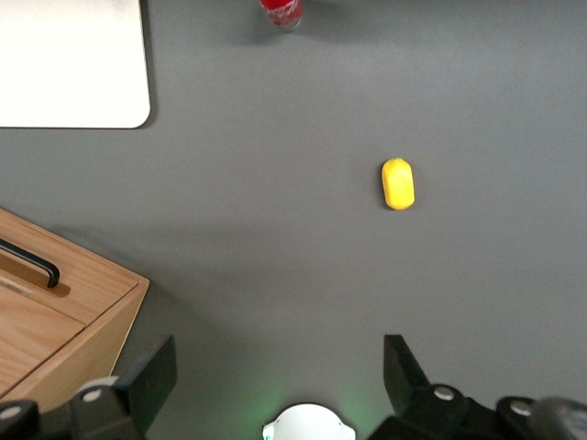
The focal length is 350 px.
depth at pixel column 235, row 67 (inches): 21.4
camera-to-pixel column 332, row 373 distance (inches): 27.1
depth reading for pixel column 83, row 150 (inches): 23.3
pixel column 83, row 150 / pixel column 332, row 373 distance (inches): 23.9
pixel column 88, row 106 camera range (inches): 22.4
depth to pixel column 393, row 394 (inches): 4.7
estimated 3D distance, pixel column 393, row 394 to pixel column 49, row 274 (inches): 22.0
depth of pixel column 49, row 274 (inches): 20.3
